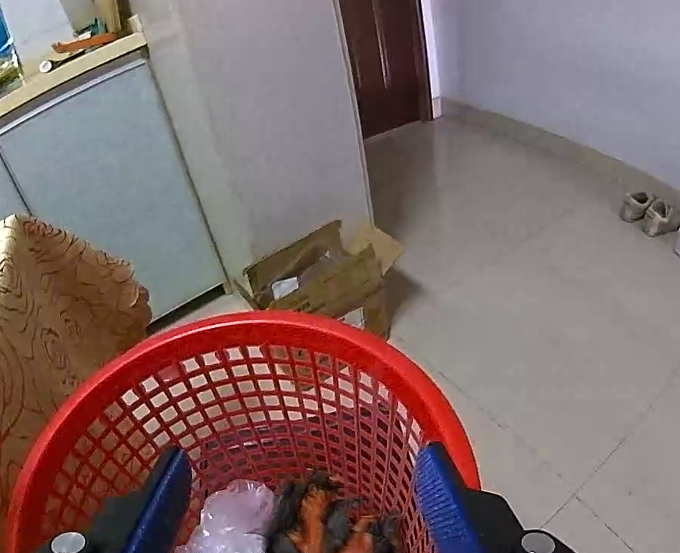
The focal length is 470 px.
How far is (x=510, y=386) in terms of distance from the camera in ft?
3.164

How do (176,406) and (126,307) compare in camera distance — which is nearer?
(176,406)

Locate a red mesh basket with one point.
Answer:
[232,330]

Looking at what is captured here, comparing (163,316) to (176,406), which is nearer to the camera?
(176,406)

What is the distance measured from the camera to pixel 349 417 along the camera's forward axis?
0.785ft

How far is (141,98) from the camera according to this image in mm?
929

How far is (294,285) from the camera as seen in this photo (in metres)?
1.040

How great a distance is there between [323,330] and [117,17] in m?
0.986

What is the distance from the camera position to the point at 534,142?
184.9cm

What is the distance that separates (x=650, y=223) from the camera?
1.292 m

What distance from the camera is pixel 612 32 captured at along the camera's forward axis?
1.280 metres

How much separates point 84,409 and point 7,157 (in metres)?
0.893

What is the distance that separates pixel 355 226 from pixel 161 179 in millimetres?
479

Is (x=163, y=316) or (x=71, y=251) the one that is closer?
(x=71, y=251)

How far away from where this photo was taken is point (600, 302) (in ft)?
3.660

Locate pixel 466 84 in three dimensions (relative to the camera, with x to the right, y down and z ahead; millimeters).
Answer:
(605, -920, 2030)

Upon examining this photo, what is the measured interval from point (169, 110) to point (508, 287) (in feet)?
3.146

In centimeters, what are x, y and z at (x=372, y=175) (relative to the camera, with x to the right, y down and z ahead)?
(13.1, -39.7, 180.0)
